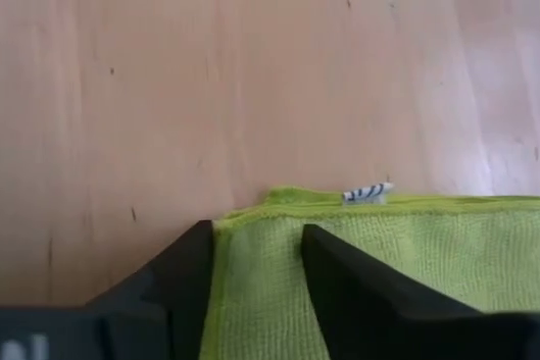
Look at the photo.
How far should you strafe to line up with the lime green towel seen at <402, 241>? 0.054 metres to the right
What forward distance along the gripper's pointing direction separates the fingertips from the lime green towel seen at <402, 241>? 0.010 metres
